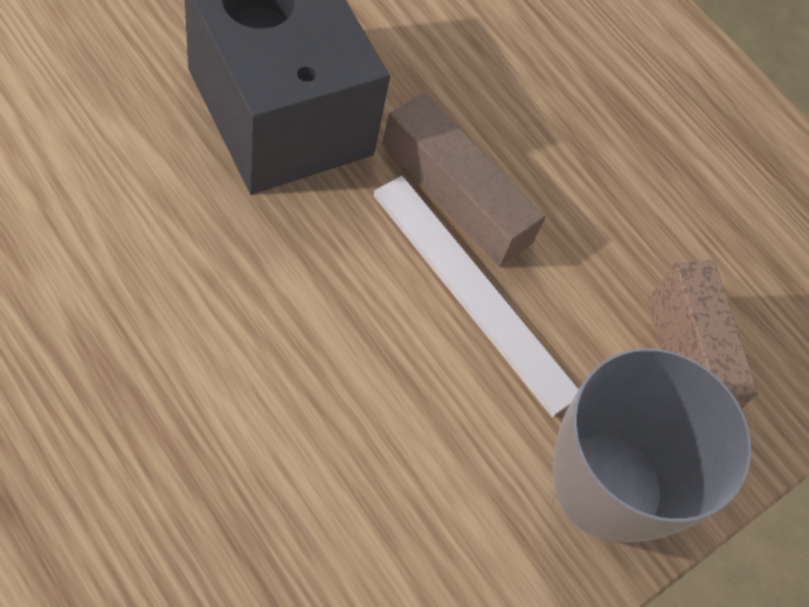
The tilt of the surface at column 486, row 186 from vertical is 90 degrees.
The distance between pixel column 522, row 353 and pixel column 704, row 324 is 3.6 inches.
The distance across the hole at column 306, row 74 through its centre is 0.4 inches.
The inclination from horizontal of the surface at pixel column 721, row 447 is 85 degrees.
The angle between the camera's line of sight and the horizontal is 61 degrees.
